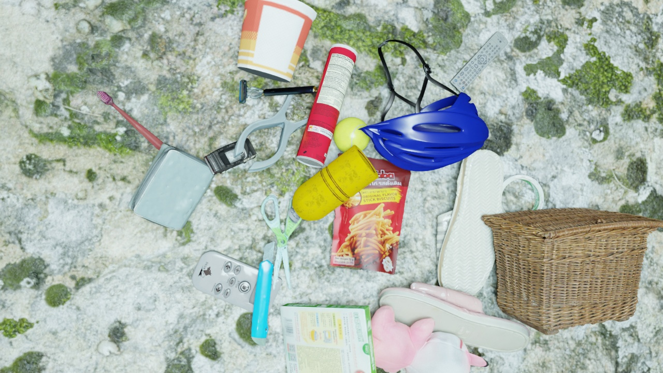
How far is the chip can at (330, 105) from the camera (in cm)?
83.2
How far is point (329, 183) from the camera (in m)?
0.78
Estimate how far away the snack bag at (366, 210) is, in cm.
86.6
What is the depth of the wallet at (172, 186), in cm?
80.7
